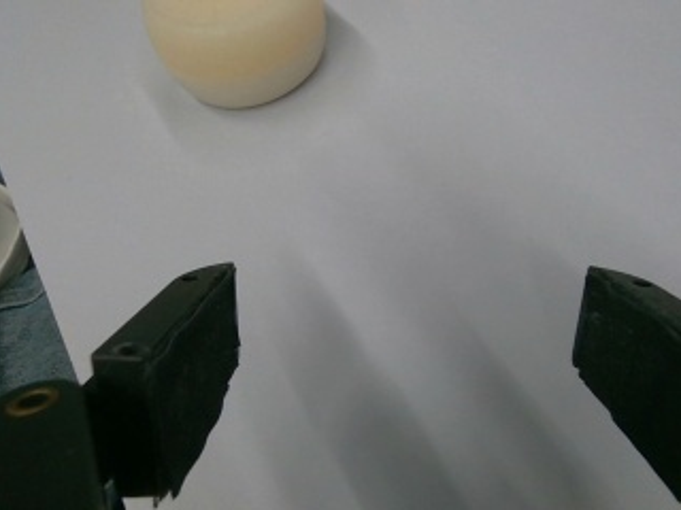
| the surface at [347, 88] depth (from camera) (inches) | 7.0 |
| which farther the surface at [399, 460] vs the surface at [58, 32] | surface at [58, 32] |
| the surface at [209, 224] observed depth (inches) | 6.4 |
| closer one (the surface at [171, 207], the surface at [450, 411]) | surface at [450, 411] |
